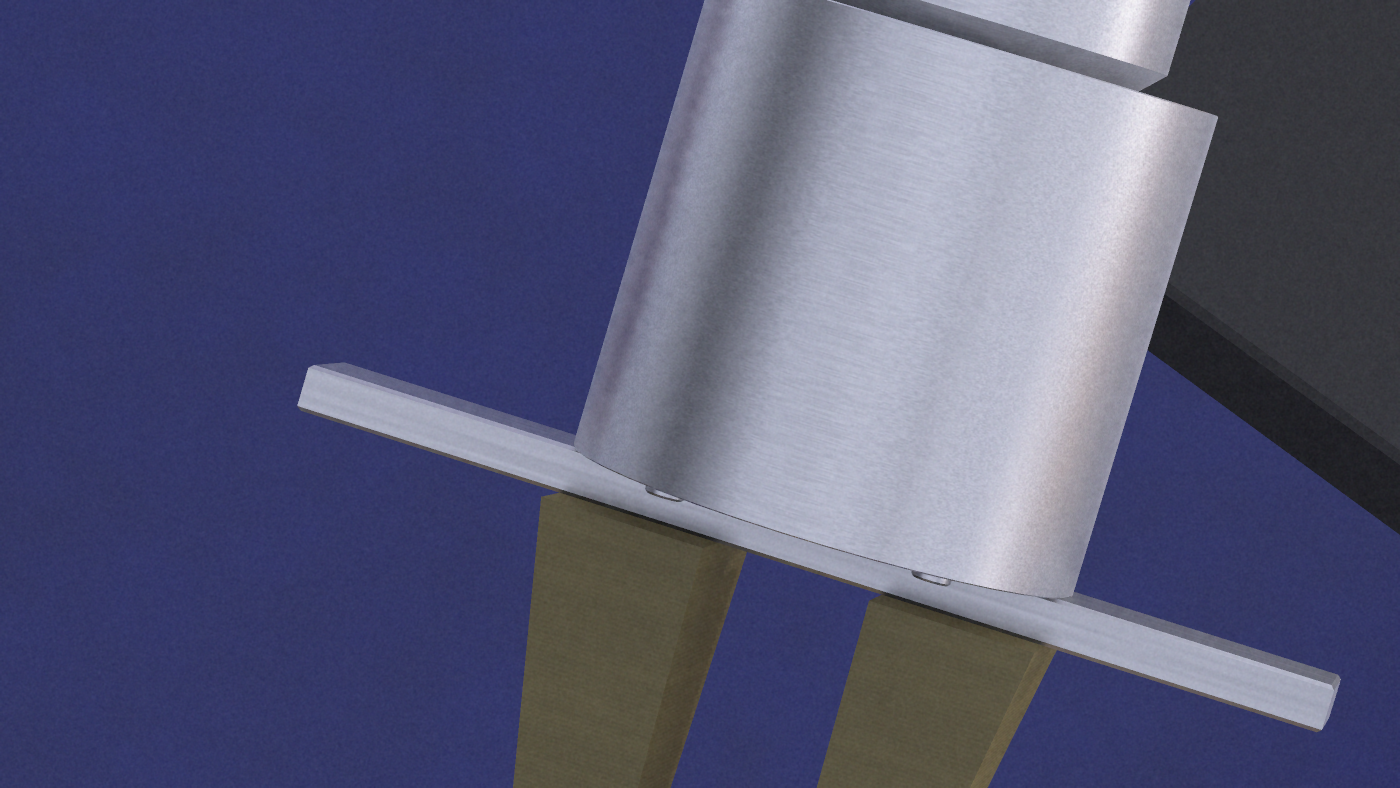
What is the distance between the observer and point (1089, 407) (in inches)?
23.26

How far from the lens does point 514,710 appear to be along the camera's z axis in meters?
2.091

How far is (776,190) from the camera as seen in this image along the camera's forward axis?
1.907 feet

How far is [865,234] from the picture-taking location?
577 mm

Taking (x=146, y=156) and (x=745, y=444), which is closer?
(x=745, y=444)

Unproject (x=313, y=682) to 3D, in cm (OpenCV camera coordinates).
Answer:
(-16.4, 12.3, 209.2)

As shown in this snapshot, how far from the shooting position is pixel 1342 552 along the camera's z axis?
2.159 metres

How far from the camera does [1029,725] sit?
2.105 meters

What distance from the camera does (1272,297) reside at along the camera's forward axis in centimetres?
116.5

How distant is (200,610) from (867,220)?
155.1 cm

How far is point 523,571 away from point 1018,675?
1541 mm

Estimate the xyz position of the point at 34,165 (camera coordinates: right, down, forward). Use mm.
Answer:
(-300, -103, 2215)

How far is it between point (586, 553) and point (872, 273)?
0.173 ft

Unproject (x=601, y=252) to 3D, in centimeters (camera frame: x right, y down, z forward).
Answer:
(-4.4, -6.4, 221.3)

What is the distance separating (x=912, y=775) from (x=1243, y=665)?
0.138 ft

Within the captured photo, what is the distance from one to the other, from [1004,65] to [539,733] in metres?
0.102

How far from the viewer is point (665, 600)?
1.962 feet

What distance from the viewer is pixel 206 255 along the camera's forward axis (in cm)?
219.7

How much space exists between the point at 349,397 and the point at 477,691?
4.880ft

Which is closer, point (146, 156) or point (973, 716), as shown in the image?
point (973, 716)

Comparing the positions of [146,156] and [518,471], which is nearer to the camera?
[518,471]
